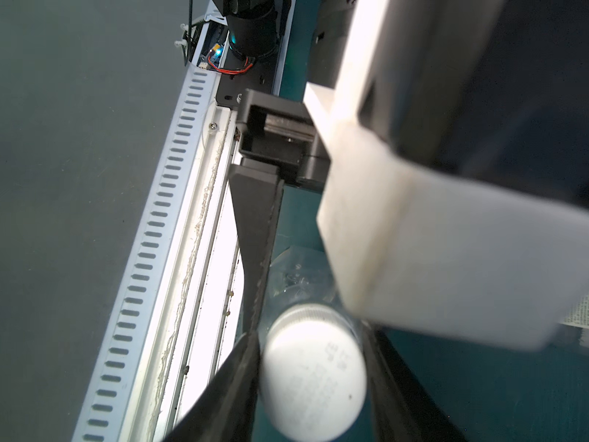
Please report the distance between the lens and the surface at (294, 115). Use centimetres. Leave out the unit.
10.0
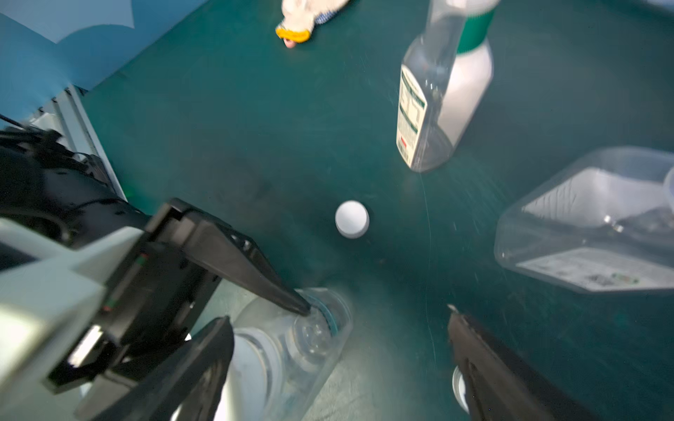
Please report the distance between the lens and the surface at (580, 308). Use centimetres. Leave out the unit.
22.3
